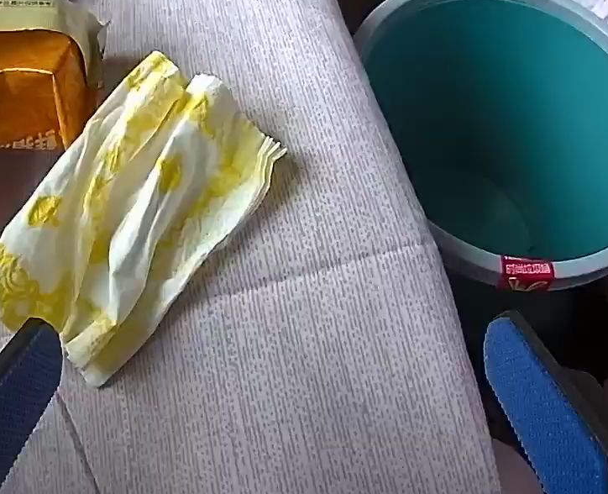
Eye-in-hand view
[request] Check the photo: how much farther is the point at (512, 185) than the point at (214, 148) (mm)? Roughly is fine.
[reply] 306 mm
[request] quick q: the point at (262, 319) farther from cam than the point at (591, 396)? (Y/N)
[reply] Y
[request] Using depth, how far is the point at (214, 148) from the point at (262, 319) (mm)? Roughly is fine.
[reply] 71 mm
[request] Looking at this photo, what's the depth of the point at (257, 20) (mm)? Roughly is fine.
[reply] 258 mm
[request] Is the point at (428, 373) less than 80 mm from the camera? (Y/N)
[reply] N
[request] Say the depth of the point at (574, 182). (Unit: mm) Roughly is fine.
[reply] 417 mm
